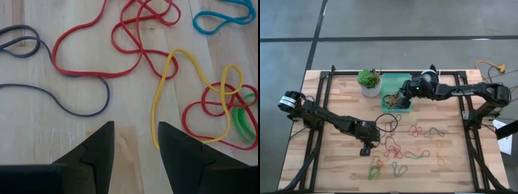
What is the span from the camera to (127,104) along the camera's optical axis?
0.157m

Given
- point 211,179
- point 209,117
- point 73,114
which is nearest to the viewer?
point 211,179

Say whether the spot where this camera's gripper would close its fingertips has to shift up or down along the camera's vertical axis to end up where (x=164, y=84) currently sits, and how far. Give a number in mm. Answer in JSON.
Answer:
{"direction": "up", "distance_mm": 32}

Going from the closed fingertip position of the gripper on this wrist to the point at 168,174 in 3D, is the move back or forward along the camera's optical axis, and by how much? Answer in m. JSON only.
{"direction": "back", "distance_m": 0.019}

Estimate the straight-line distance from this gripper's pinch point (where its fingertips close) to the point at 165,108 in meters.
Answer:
0.061

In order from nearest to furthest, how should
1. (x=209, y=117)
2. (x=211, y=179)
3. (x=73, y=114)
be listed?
(x=211, y=179)
(x=73, y=114)
(x=209, y=117)

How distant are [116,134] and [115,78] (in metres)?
0.050

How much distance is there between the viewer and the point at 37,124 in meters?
0.139

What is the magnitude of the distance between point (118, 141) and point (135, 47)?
89 mm

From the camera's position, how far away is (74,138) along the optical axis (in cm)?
14.2

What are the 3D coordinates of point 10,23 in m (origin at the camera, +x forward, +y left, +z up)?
(0.149, 0.105, 0.065)

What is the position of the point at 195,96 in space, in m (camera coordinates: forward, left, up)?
(0.171, -0.064, 0.001)

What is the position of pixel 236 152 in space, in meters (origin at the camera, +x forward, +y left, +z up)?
(0.168, -0.102, -0.053)

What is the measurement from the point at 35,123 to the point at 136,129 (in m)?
0.085

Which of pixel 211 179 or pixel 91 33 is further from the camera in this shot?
pixel 91 33

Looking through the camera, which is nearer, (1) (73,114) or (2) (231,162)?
(2) (231,162)

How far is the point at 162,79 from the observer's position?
0.165 m

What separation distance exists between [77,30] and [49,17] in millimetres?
28

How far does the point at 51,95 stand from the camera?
14.4 cm

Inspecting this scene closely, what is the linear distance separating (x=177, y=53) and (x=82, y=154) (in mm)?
145

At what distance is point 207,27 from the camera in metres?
0.189

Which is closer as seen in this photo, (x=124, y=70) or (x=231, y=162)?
(x=231, y=162)

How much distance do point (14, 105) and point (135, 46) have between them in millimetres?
118

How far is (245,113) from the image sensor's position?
177 millimetres

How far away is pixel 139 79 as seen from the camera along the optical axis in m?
0.163

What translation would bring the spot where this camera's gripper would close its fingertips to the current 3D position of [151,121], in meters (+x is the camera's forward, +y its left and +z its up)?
(0.048, -0.015, -0.002)

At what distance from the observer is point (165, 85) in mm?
168
